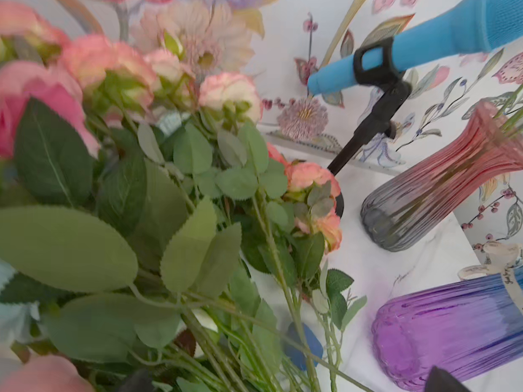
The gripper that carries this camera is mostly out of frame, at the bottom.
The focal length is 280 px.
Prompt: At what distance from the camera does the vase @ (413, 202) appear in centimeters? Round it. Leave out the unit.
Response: 40

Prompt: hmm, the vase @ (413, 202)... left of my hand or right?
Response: right

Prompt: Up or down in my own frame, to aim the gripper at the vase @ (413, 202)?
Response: down

